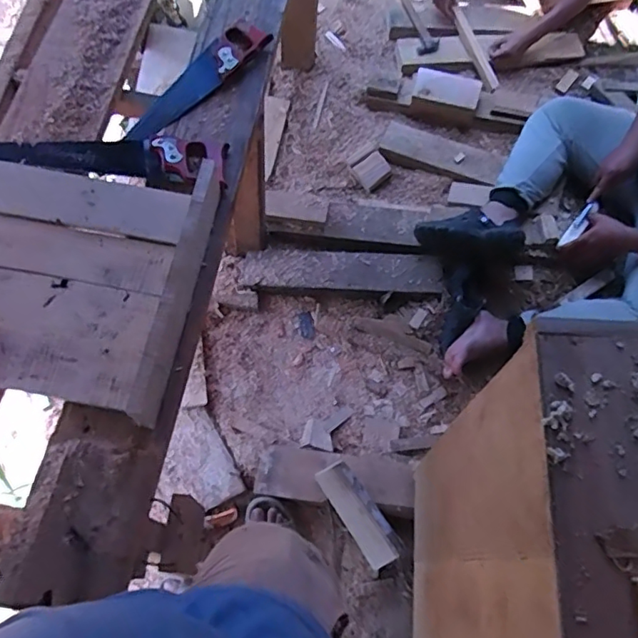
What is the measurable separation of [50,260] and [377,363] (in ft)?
3.00

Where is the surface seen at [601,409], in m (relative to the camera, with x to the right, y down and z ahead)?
(0.256, 0.083, 0.500)

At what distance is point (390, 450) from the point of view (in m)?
1.39

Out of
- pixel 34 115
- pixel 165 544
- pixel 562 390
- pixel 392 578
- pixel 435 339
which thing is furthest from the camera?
pixel 435 339

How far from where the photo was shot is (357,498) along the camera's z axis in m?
1.28

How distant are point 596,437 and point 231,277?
122.6 cm

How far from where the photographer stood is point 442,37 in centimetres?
186.6

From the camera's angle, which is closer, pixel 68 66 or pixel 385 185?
pixel 68 66

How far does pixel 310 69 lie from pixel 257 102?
3.139 ft

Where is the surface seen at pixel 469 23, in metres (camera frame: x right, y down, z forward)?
(0.523, -1.023, 1.910)

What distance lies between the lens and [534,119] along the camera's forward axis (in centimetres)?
161.4

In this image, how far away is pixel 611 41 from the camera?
197.1cm

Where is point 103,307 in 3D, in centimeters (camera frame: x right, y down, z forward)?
(-32.3, -1.8, 82.5)

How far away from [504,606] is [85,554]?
0.49 metres

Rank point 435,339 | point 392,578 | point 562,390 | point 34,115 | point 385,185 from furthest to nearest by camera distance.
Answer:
point 385,185, point 435,339, point 392,578, point 34,115, point 562,390

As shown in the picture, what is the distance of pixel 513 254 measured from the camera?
5.069 feet

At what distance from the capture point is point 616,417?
0.50 metres

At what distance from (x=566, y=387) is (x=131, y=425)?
1.833 ft

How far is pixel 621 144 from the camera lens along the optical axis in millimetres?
1482

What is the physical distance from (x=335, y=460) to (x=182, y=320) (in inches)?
26.44

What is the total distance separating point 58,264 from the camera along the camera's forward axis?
84.9 cm

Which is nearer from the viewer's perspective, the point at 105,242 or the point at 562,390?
the point at 562,390

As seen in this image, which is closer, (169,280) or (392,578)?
(169,280)
